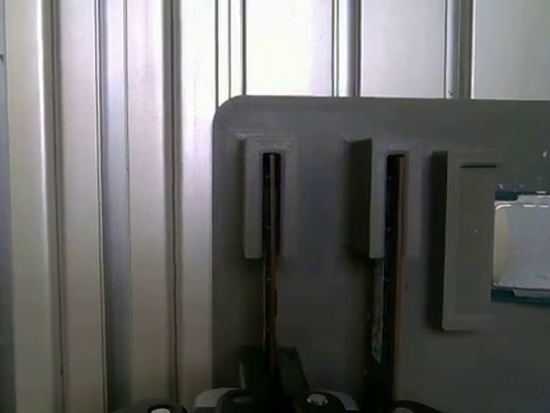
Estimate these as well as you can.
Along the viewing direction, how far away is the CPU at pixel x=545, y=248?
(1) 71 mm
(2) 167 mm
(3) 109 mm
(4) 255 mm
2

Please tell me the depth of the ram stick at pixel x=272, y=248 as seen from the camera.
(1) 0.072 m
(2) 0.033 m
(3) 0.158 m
3

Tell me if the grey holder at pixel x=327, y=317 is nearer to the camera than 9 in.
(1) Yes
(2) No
1

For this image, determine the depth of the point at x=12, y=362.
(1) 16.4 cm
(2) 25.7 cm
1

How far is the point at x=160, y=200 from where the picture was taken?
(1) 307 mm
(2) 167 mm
2

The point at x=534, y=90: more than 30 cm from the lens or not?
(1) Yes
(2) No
2

